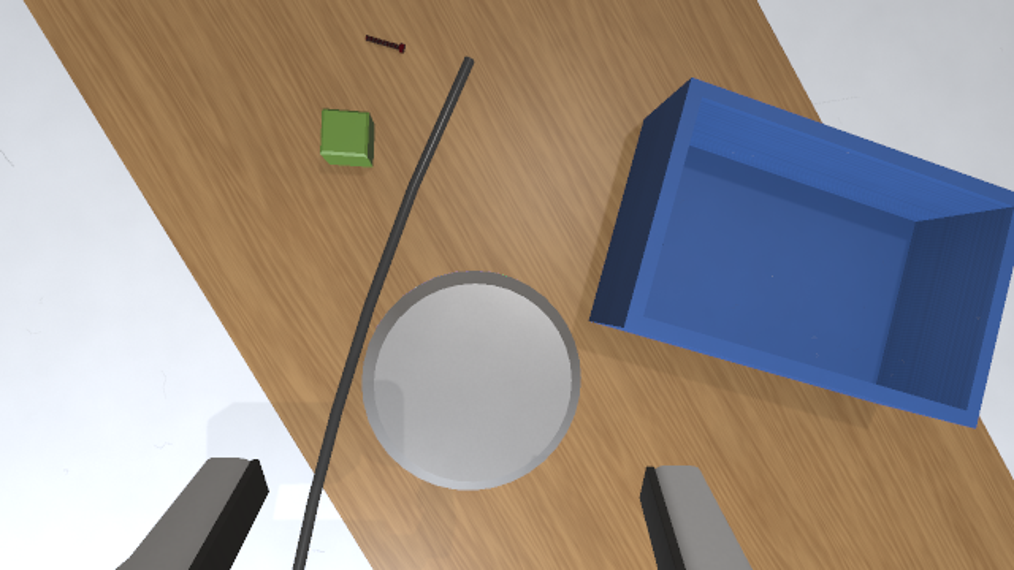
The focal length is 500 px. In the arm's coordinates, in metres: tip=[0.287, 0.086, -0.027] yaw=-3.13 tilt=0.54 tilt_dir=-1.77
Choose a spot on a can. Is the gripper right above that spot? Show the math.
Can: at (471, 380)
Where the gripper would land: (451, 419)
Gap right in the image ≈ 0.006 m
Gap up in the image ≈ 0.012 m
Image right, in the arm's axes = (cos(yaw), sin(yaw)) = (cos(-3.13), sin(-3.13)) = (-1.000, -0.012)
Image up, in the arm's axes = (-sin(yaw), cos(yaw)) = (0.012, -1.000)
Move = gap right × image right + gap up × image up = 0.006 × (-1.000, -0.012) + 0.012 × (0.012, -1.000) = (-0.006, -0.012) m
Target = tip + move = (0.287, 0.086) + (-0.006, -0.012) = (0.281, 0.074) m
Distance to move = √((-0.006)² + (-0.012)²) = 0.013 m
Lined up (within 0.02 m)? 0.013 < 0.02, so yes
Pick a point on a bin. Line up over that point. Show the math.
Bin: at (810, 255)
Where the gripper would land: (451, 419)
Gap right in the image ≈ 0.208 m
Gap up in the image ≈ 0.063 m
Image right, in the arm's axes = (cos(yaw), sin(yaw)) = (cos(-3.13), sin(-3.13)) = (-1.000, -0.012)
Image up, in the arm's axes = (-sin(yaw), cos(yaw)) = (0.012, -1.000)
Move = gap right × image right + gap up × image up = 0.208 × (-1.000, -0.012) + 0.063 × (0.012, -1.000) = (-0.207, -0.065) m
Target = tip + move = (0.287, 0.086) + (-0.207, -0.065) = (0.080, 0.021) m
Distance to move = √((-0.207)² + (-0.065)²) = 0.217 m
Already lined up (within 0.02 m)? 0.217 ≥ 0.02, so no
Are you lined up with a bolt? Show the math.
Bolt: at (387, 43)
Where the gripper would land: (451, 419)
Gap right in the image ≈ -0.035 m
Gap up in the image ≈ 0.167 m
Image right, in the arm's axes = (cos(yaw), sin(yaw)) = (cos(-3.13), sin(-3.13)) = (-1.000, -0.012)
Image up, in the arm's axes = (-sin(yaw), cos(yaw)) = (0.012, -1.000)
Move = gap right × image right + gap up × image up = -0.035 × (-1.000, -0.012) + 0.167 × (0.012, -1.000) = (0.037, -0.167) m
Target = tip + move = (0.287, 0.086) + (0.037, -0.167) = (0.324, -0.081) m
Distance to move = √(0.037² + (-0.167)²) = 0.171 m
Lined up (within 0.02 m)? 0.171 ≥ 0.02, so no
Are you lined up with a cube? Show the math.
Cube: at (347, 138)
Where the gripper would land: (451, 419)
Gap right in the image ≈ -0.051 m
Gap up in the image ≈ 0.111 m
Image right, in the arm's axes = (cos(yaw), sin(yaw)) = (cos(-3.13), sin(-3.13)) = (-1.000, -0.012)
Image up, in the arm's axes = (-sin(yaw), cos(yaw)) = (0.012, -1.000)
Move = gap right × image right + gap up × image up = -0.051 × (-1.000, -0.012) + 0.111 × (0.012, -1.000) = (0.052, -0.110) m
Target = tip + move = (0.287, 0.086) + (0.052, -0.110) = (0.339, -0.024) m
Distance to move = √(0.052² + (-0.110)²) = 0.122 m
Lined up (within 0.02 m)? 0.122 ≥ 0.02, so no
